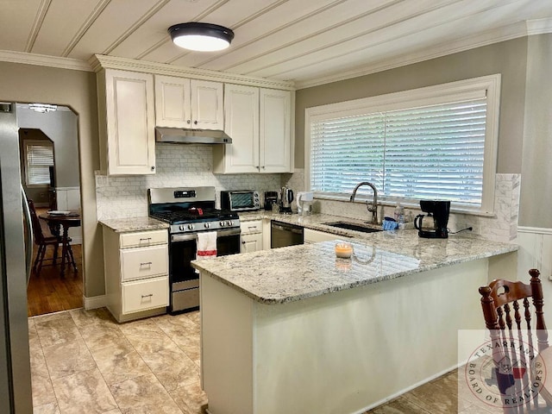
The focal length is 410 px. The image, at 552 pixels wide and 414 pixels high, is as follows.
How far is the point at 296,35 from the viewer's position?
296 cm

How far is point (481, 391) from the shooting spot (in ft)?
8.67

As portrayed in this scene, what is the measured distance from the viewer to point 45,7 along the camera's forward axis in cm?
243

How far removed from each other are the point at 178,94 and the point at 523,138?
2971mm

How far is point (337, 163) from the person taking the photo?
173 inches

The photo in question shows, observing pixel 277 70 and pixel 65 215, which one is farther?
pixel 65 215

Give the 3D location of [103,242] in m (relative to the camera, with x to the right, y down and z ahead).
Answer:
(-1.70, 0.35, 4.04)

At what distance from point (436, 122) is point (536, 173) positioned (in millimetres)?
886

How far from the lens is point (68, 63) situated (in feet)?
12.1

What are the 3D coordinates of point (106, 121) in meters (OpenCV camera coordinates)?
(-1.53, -0.78, 3.69)

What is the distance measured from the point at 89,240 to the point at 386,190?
9.57 ft

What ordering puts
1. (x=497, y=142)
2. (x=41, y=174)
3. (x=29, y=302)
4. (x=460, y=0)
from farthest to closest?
(x=41, y=174)
(x=29, y=302)
(x=497, y=142)
(x=460, y=0)

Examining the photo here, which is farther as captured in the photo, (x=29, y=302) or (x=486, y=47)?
(x=29, y=302)

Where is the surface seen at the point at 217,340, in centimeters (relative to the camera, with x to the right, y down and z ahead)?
(-31, 71, 218)

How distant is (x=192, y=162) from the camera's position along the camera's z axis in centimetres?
449

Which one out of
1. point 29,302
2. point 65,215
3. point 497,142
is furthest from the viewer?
point 65,215

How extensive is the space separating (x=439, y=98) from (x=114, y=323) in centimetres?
344

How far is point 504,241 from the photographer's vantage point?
2934 mm

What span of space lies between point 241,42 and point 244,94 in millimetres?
1305

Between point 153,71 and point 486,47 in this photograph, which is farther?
point 153,71

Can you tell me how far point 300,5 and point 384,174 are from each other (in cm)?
194

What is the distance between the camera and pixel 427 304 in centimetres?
255

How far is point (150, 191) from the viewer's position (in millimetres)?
4191
